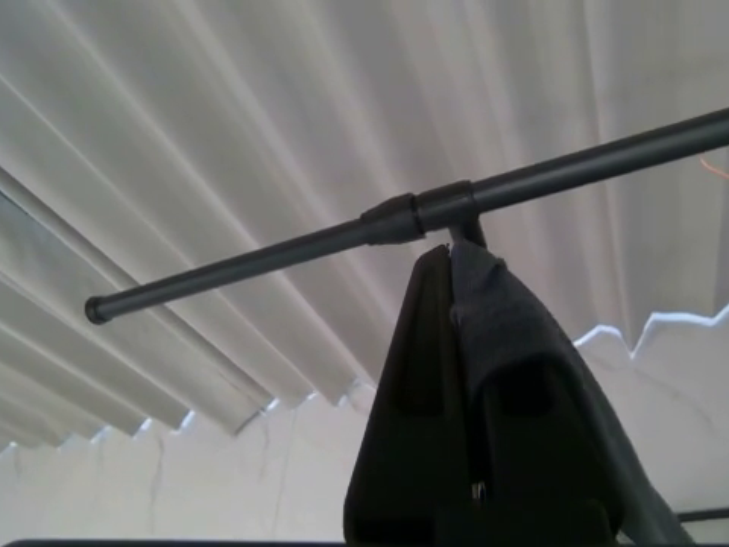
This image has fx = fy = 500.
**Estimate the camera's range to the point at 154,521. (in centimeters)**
~163 centimeters.

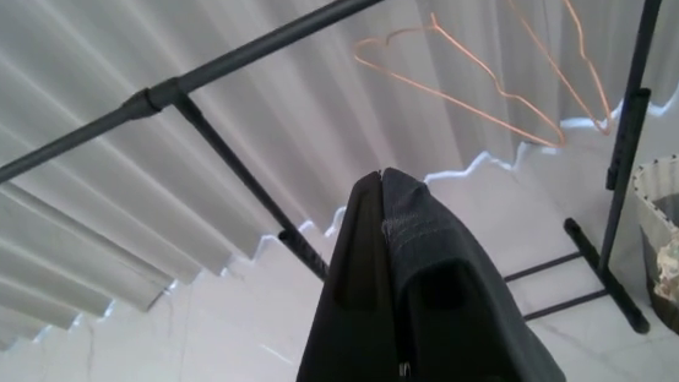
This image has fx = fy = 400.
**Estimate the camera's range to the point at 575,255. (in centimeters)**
~127 centimeters.

